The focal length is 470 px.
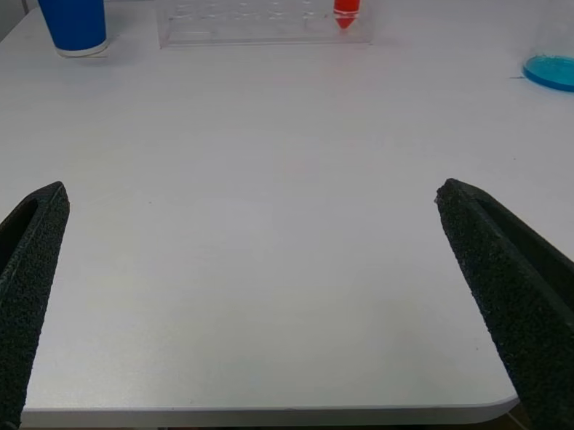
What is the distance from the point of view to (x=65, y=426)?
0.215m

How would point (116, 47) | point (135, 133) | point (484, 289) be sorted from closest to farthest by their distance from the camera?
1. point (484, 289)
2. point (135, 133)
3. point (116, 47)

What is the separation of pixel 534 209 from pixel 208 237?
0.219m

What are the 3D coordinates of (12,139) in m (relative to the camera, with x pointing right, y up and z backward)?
(-0.235, 0.065, -0.373)

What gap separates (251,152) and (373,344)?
18.6cm

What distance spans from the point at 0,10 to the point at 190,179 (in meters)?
0.617

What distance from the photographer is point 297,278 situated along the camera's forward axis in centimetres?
28.1

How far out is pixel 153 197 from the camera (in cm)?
32.7

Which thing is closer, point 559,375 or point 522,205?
point 559,375

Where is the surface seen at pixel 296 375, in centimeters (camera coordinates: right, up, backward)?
(0.4, -7.9, -23.5)

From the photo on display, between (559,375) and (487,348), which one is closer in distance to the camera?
(559,375)

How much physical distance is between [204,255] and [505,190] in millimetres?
217

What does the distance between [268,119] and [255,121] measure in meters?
0.012

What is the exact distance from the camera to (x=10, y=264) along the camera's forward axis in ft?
0.281

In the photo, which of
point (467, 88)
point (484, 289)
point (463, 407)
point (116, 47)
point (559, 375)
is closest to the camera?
point (559, 375)

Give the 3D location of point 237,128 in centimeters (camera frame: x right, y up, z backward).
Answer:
(-4.3, 7.4, -40.1)

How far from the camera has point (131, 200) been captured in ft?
1.065

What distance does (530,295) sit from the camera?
9.1cm

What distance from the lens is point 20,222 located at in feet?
0.312

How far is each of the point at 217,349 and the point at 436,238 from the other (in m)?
0.158

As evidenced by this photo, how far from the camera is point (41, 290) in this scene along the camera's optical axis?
0.096 m

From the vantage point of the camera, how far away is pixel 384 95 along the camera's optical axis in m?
0.456

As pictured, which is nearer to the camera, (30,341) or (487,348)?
(30,341)
